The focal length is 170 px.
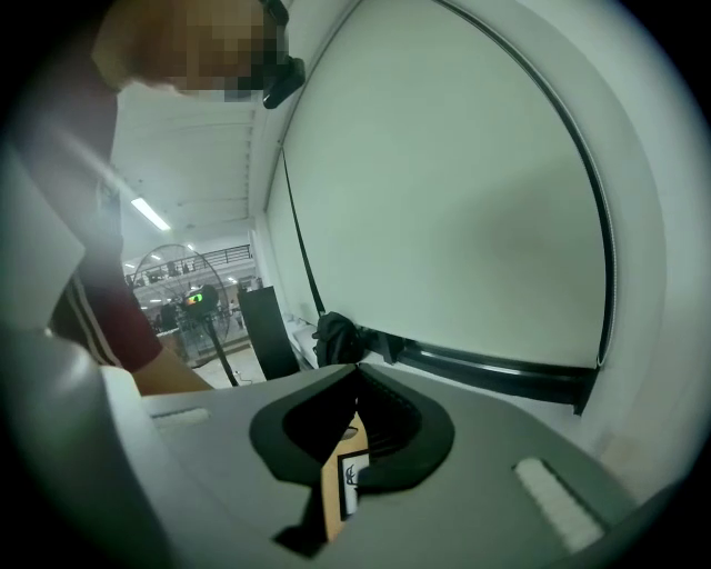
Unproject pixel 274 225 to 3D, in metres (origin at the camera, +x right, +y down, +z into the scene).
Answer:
(-1.217, -0.831, 2.249)

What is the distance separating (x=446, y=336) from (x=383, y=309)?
31.8 cm

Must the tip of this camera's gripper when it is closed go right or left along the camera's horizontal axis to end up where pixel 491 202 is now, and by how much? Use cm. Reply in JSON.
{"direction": "right", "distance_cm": 34.5}

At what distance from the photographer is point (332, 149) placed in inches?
30.57

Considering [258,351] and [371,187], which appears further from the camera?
[258,351]

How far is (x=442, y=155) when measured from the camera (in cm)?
38.9

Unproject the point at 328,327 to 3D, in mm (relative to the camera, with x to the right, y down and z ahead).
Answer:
(-179, 278, 987)

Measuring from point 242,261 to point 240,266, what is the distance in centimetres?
24.3

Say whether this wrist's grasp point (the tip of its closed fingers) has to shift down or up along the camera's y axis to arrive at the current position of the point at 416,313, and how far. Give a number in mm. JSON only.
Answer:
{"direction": "down", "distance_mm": 75}

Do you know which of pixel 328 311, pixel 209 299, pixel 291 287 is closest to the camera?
pixel 209 299

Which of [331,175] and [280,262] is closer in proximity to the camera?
[331,175]

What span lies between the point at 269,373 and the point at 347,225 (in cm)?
168.9

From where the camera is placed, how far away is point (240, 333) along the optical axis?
3059 mm

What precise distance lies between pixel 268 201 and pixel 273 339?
2144 mm

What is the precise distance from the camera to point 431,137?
0.390m

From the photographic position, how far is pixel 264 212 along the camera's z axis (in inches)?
106.26

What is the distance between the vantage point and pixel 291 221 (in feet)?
5.113

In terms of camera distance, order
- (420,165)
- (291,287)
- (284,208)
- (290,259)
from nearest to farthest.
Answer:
(420,165)
(284,208)
(290,259)
(291,287)

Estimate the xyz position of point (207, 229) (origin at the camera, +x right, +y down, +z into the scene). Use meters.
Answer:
(-3.246, -1.123, 2.806)

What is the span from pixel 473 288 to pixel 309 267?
1.288 m

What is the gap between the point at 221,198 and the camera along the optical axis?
226.1 cm

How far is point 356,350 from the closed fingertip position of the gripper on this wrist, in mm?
971

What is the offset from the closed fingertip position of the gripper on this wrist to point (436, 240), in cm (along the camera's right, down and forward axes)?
(25.5, -18.3, 38.7)

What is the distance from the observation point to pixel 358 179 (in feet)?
2.280

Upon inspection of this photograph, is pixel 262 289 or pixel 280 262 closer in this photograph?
pixel 262 289

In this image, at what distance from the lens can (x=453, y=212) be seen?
16.64 inches

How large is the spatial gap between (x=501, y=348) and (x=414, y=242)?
0.436 metres
